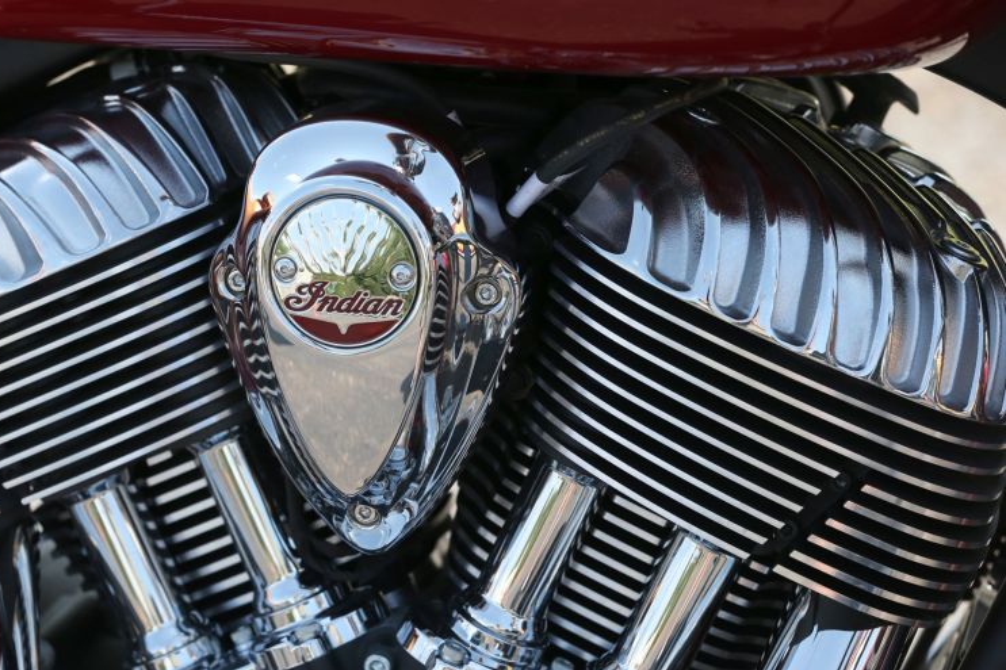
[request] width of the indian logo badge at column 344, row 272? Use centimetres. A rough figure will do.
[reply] 7 cm
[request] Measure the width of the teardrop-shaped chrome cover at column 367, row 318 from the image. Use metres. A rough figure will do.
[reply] 0.14 m
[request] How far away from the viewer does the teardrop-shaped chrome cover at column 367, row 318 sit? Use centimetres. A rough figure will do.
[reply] 94 cm
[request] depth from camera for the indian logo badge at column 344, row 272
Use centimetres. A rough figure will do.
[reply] 93 cm
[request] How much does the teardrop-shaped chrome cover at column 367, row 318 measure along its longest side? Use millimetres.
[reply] 208 mm
